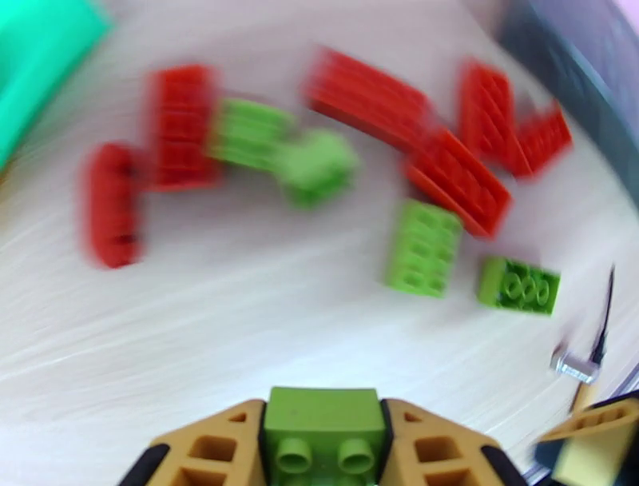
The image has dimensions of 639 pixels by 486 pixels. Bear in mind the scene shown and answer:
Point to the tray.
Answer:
(575, 56)

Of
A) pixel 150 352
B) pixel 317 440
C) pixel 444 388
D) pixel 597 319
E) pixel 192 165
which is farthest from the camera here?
pixel 597 319

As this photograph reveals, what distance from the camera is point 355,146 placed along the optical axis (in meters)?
0.181

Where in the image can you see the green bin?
[40, 48]

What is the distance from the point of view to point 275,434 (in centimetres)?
7.5

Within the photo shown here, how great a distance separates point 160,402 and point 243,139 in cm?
16.2

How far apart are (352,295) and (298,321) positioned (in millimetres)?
34

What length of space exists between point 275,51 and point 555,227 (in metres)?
0.233

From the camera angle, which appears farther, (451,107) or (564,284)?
(564,284)

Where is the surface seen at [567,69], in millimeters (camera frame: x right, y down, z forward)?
(175, -128, 159)

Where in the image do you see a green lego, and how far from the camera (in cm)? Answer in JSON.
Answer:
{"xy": [322, 412], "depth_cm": 8.2}

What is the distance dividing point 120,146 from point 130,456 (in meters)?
0.208

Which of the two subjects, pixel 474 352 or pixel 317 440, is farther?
pixel 474 352

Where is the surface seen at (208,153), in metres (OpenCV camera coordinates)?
(-0.054, -0.045, 0.149)

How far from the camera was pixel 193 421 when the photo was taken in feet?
0.590

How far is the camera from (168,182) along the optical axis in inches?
5.76

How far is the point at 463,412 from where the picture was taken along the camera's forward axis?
0.690 ft

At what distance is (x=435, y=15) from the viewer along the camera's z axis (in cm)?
18.1

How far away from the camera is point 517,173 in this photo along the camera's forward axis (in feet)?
0.590

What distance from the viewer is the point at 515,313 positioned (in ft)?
0.687
